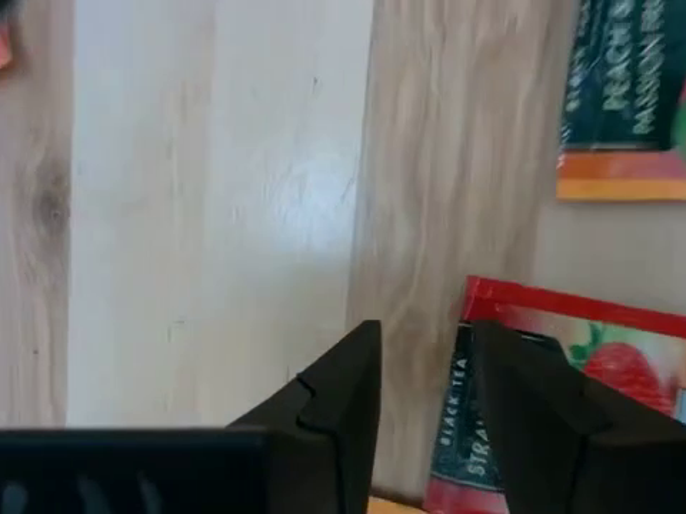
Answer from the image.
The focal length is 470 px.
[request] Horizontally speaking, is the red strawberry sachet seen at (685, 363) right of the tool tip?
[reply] Yes.
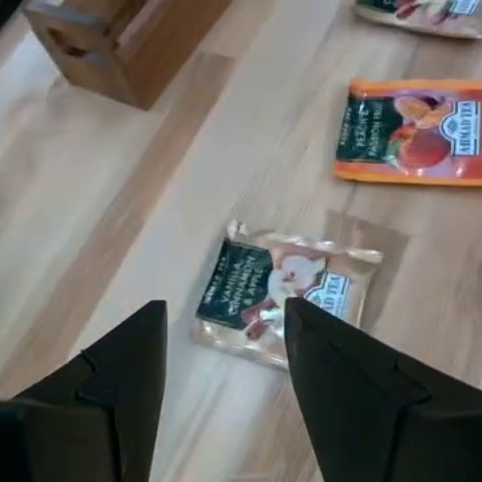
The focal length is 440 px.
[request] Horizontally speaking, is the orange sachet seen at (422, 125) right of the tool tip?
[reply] Yes.
